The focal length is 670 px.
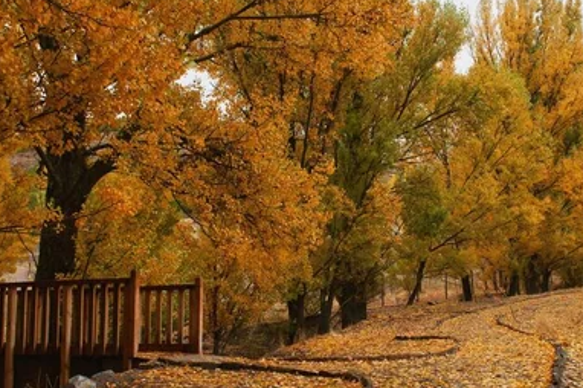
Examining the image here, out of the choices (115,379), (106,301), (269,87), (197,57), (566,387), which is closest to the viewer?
(566,387)

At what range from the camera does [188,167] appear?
9.25 metres

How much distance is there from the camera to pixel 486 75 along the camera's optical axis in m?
15.4

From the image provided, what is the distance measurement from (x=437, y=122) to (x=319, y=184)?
479cm

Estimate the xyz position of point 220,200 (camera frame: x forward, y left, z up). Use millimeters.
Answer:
(9590, 1016, -100)

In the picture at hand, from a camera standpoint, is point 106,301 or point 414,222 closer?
point 106,301

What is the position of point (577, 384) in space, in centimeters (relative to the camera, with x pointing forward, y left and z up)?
(650, -282, -187)

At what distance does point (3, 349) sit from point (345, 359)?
499 cm

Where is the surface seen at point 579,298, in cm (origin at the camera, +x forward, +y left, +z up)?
(1589, -692, -252)

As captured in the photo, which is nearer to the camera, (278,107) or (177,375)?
(177,375)

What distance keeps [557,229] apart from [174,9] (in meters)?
15.5

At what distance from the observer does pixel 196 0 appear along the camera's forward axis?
27.1ft

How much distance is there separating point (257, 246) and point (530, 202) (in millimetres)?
10612

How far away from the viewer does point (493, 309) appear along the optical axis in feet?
53.3

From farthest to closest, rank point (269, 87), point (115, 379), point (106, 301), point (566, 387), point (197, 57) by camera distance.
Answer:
point (269, 87) → point (197, 57) → point (106, 301) → point (115, 379) → point (566, 387)

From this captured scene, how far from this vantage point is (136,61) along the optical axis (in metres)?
6.66

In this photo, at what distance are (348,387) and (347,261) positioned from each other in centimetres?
832

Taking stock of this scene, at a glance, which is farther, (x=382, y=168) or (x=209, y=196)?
(x=382, y=168)

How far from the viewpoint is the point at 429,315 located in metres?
17.0

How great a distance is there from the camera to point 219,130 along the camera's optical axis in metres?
9.57

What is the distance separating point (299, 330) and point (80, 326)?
284 inches

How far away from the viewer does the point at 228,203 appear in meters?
9.54

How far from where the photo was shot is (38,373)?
951 centimetres
